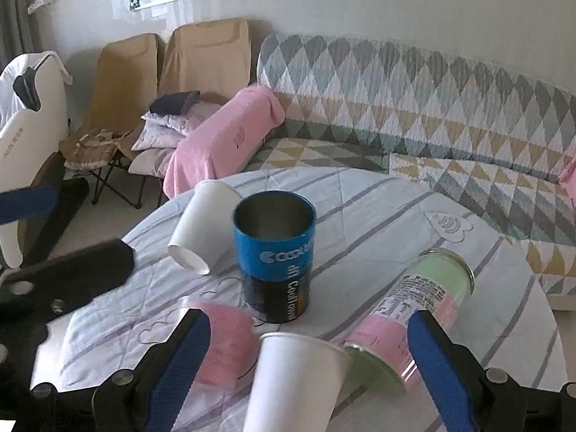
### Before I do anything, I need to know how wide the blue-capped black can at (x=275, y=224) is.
5.7 centimetres

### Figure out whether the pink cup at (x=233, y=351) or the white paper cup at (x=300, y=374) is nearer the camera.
the white paper cup

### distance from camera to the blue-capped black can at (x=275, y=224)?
24.9 centimetres

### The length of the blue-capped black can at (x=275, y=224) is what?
11.7 centimetres

